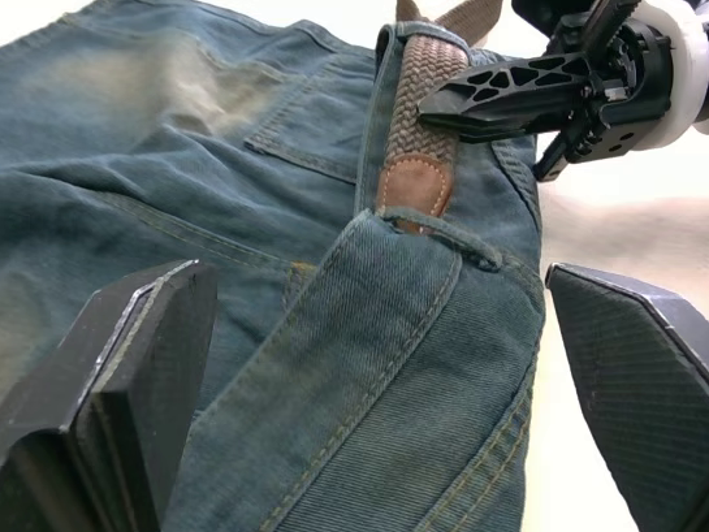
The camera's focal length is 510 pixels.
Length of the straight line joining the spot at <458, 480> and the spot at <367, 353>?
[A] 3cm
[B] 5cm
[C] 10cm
[B] 5cm
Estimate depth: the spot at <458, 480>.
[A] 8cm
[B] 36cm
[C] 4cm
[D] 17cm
[D] 17cm
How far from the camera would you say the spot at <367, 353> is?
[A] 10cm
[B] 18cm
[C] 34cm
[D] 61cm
[B] 18cm
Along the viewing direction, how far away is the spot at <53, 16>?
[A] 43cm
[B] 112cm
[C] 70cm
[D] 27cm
[A] 43cm
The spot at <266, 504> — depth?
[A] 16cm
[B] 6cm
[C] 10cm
[A] 16cm
